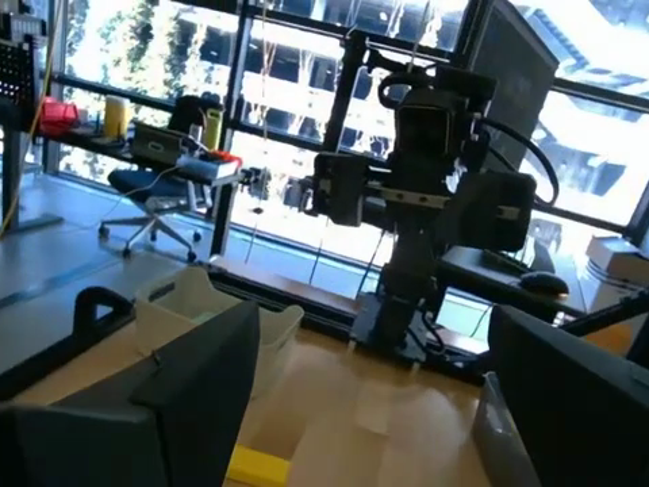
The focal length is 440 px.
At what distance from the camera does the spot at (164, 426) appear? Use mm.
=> About 61 millimetres
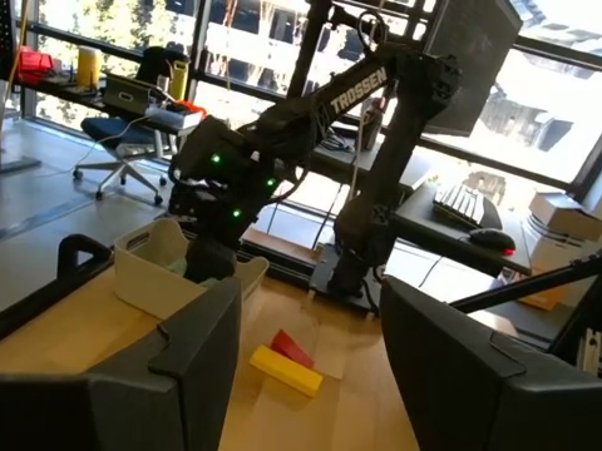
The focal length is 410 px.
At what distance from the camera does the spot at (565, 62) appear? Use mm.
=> About 3111 millimetres
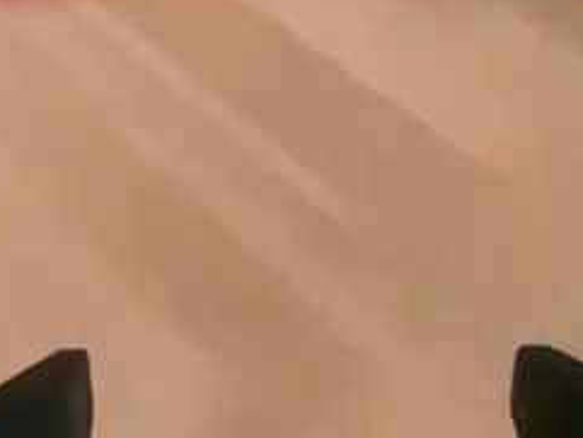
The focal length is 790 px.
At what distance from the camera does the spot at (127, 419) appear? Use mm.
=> About 315 millimetres
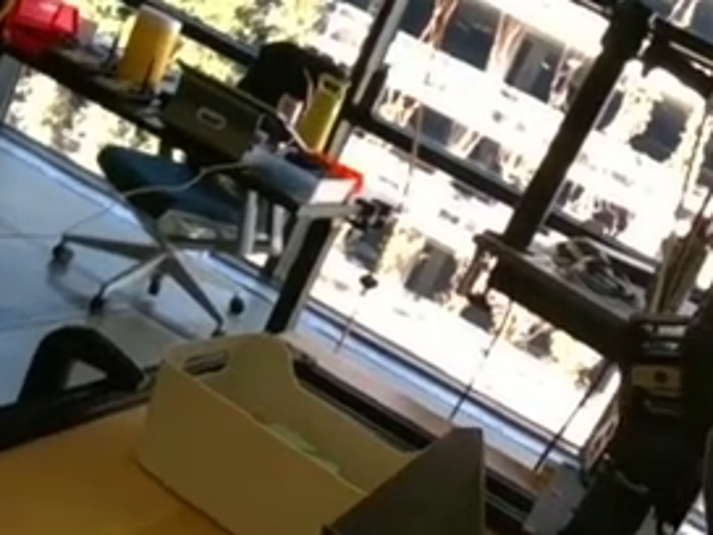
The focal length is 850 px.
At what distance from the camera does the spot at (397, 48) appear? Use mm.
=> About 3589 millimetres
